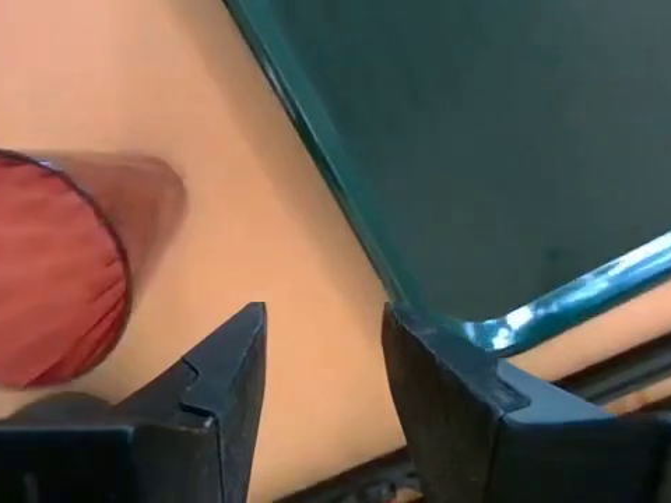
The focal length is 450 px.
How far does point (337, 134) lie from the point of view of this shot?
A) 164 millimeters B) 287 millimeters C) 502 millimeters
B)
Find the distance between point (175, 104) and the camera.
A) 391 millimeters B) 195 millimeters C) 276 millimeters D) 554 millimeters
C)
Find the distance between point (383, 132) and the camera.
A) 290 millimeters B) 61 millimeters C) 633 millimeters D) 133 millimeters
A)
Say whether point (499, 306) sits closer to the lens than point (146, 139) does.
A) No B) Yes
A)
Could you work out the distance between point (383, 132) and point (175, 104)?
A) 27 millimeters B) 46 millimeters C) 131 millimeters D) 78 millimeters
C)
Point (90, 129) — depth?
A) 432 millimeters B) 277 millimeters
B)
If I'm looking through this camera, how far away is point (218, 176)?
A) 290 millimeters B) 104 millimeters C) 173 millimeters
A)
